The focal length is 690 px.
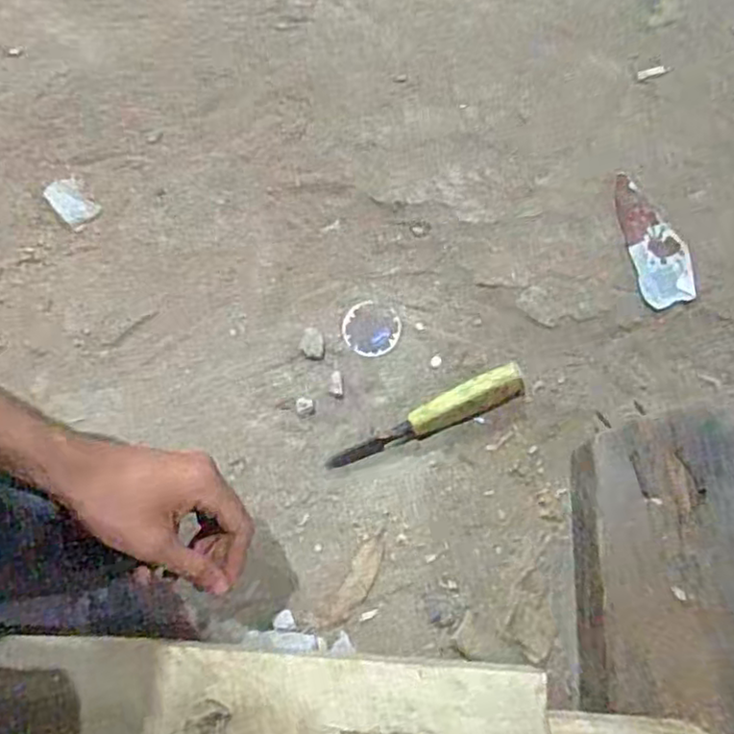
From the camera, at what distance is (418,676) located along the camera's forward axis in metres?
0.425

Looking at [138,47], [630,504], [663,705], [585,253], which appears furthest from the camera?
[138,47]

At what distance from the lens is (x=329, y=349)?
2.066 feet

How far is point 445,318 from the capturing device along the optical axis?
63.5cm

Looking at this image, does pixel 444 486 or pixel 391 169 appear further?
pixel 391 169

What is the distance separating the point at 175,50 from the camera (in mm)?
709

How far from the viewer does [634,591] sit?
0.492 metres

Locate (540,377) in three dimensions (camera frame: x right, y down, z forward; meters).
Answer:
(0.155, 0.009, 0.614)

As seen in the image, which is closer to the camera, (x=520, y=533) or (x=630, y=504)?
(x=630, y=504)

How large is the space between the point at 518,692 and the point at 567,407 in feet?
0.863

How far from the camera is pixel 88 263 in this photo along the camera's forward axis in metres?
0.655

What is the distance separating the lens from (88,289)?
2.132 feet

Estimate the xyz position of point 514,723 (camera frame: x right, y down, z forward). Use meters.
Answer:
(0.089, 0.216, 0.416)

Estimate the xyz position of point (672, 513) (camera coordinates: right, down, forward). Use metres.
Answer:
(0.224, 0.108, 0.503)

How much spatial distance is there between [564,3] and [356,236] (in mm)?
350

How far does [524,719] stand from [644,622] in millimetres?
125

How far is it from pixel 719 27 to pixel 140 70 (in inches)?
23.79

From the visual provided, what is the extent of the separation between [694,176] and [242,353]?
0.464 m

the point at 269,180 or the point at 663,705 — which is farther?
the point at 269,180

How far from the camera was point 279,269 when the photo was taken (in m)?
0.655

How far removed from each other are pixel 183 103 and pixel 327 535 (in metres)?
0.457

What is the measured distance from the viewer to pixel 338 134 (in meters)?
0.684

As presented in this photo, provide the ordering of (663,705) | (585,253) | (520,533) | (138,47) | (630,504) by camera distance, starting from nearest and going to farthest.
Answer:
(663,705), (630,504), (520,533), (585,253), (138,47)
